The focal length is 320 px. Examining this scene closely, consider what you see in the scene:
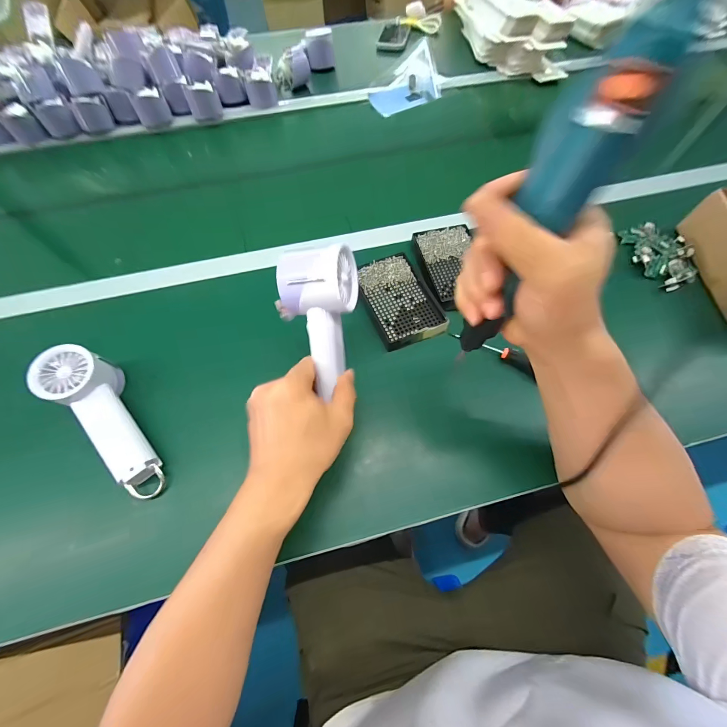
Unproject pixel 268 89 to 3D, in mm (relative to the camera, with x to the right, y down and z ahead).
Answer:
(-206, -594, 688)

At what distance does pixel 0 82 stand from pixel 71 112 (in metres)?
0.111

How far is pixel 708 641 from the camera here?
21.8cm

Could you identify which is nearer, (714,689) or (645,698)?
(714,689)

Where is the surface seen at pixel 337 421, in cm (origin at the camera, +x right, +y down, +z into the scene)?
(-2.3, 5.0, 27.5)

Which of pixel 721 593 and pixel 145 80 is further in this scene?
pixel 145 80

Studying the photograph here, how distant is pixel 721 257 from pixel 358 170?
0.559 meters

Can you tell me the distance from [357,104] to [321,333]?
694 mm

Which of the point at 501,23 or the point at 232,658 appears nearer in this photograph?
the point at 232,658

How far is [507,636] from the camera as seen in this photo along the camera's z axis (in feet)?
1.407

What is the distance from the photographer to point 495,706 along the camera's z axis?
0.945 ft

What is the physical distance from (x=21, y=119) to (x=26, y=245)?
10.67 inches

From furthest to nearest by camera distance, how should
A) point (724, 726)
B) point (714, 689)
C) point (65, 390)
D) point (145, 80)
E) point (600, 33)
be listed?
point (600, 33)
point (145, 80)
point (65, 390)
point (714, 689)
point (724, 726)

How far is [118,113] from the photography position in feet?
2.180

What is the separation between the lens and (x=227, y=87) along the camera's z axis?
68.1cm

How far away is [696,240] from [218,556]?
29.62 inches

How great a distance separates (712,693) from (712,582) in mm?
68

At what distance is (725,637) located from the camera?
0.214 metres

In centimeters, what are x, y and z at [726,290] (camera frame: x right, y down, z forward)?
(53.1, -10.6, 46.4)

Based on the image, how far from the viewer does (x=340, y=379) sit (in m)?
0.318

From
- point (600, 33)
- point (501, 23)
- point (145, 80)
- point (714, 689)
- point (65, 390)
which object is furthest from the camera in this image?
point (600, 33)

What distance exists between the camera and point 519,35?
70.8 centimetres

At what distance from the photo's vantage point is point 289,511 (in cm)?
25.4
